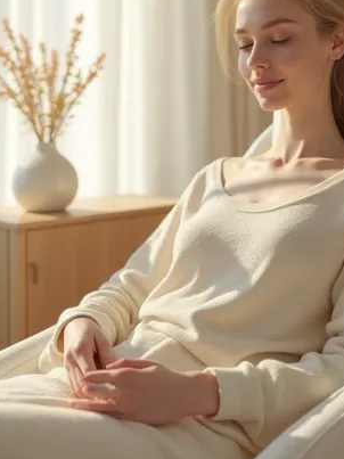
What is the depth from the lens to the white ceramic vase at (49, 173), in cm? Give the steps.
Edge pixels: (44, 143), (44, 213)
Real size parallel to the image plane ≈ 17.9 cm
Size in the image = 213 - 143 = 70 px
Focal length ≈ 1110 px
Distance = focal length · real size / size in the image = 1110 · 17.9 / 70 = 283.8 cm
